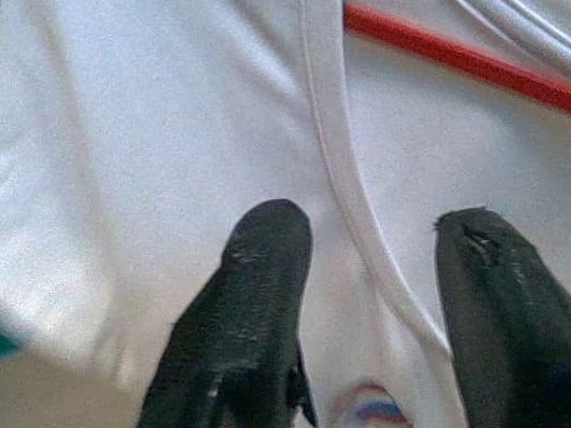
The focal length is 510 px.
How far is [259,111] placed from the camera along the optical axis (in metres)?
0.16

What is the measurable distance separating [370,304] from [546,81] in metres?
0.09

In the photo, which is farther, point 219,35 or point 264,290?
point 219,35

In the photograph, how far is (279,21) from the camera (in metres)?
0.15

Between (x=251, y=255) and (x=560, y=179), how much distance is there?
0.11m

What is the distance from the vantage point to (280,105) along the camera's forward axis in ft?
0.52

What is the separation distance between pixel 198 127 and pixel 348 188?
55 millimetres

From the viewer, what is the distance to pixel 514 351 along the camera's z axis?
0.06m

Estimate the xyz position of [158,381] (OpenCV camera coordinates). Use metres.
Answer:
(-0.016, 0.021, 0.065)

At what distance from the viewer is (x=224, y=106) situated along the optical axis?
165 millimetres

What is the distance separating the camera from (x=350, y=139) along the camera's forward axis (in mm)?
149

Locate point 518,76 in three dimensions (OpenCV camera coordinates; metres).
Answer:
(0.066, -0.039, 0.136)

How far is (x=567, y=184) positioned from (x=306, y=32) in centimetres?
9.1

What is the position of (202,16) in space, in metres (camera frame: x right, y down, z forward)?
(-0.026, -0.062, 0.157)

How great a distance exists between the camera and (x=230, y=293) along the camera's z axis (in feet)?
0.23

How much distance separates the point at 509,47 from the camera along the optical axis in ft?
0.44

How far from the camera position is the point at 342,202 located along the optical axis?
15.9cm

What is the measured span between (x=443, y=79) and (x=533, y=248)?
0.273ft

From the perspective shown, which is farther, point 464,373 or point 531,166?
point 531,166

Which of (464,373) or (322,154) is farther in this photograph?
(322,154)
